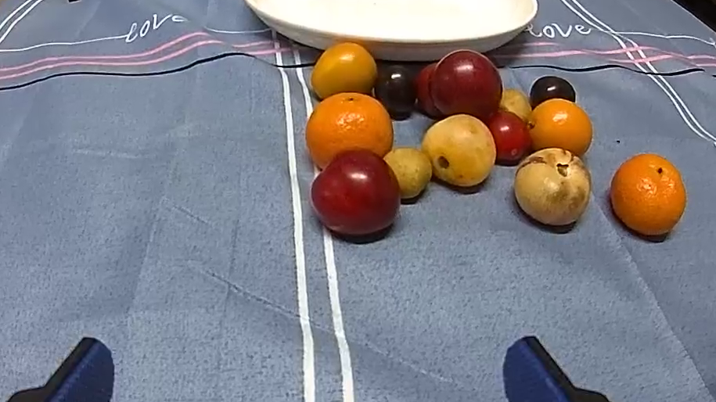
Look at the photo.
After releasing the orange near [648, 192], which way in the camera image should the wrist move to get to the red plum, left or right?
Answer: left
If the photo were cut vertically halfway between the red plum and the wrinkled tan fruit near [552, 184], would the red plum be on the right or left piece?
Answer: left
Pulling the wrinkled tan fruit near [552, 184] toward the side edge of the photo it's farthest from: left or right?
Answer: left
